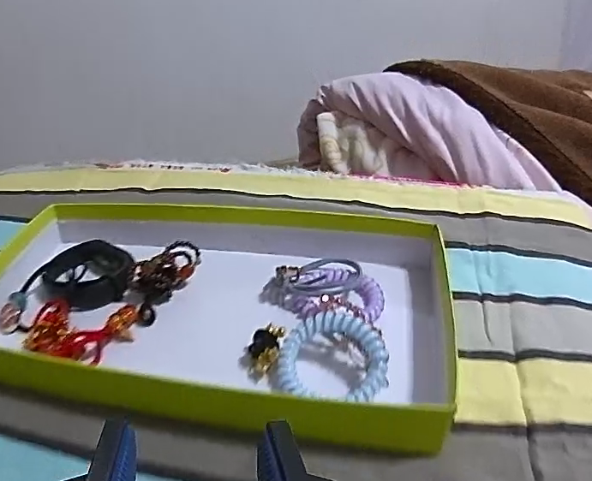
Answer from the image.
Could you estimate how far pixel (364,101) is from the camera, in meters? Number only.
0.692
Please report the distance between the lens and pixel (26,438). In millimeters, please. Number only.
222
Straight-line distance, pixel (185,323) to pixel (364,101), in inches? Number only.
19.2
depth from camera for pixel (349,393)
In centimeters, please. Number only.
25.2
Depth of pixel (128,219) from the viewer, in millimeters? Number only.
362
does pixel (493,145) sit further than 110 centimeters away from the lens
No
